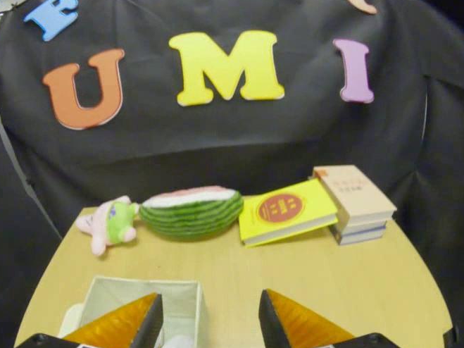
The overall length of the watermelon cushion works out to 0.27 m.
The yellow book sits 0.59 m from the camera.
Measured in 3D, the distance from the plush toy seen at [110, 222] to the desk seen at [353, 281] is 0.61 m.
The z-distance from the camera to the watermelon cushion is 0.57 m.
